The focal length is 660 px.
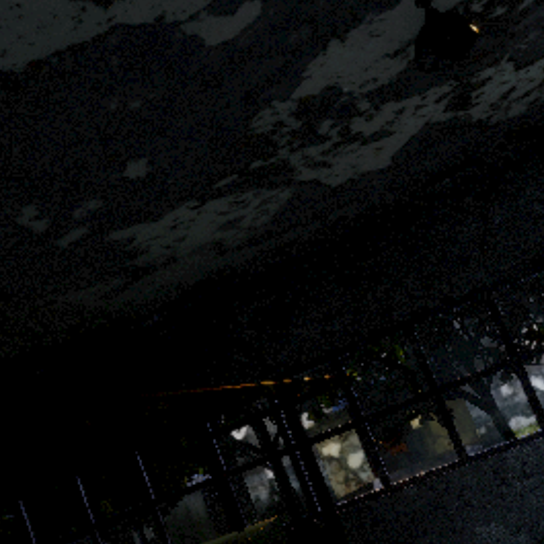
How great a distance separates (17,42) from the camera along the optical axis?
14.0 feet

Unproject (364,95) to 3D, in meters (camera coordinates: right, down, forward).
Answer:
(0.93, -1.69, 6.75)

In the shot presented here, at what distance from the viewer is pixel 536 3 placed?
6.34 m

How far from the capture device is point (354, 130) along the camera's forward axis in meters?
7.46

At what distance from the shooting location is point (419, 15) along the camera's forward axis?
18.9ft

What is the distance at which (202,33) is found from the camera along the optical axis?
4.88m

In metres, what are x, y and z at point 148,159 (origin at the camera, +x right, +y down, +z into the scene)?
(-1.12, -0.99, 6.27)

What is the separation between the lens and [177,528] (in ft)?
87.8

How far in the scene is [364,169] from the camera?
876cm

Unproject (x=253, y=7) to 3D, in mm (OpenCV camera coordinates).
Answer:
(-116, -1782, 4823)

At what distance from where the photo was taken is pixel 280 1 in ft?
16.0

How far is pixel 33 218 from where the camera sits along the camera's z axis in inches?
255
